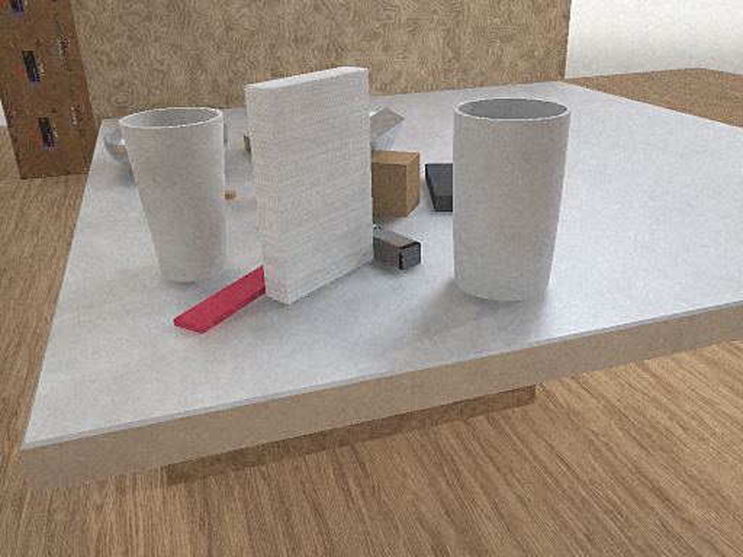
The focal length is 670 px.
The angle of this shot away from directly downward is 65 deg.
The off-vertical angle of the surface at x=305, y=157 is 0 deg.
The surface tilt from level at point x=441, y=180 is 0 deg.
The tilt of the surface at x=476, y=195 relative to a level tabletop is 89 deg.
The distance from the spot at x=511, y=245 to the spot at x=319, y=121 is 6 in.
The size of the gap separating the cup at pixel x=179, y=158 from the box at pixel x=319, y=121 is 2 in.
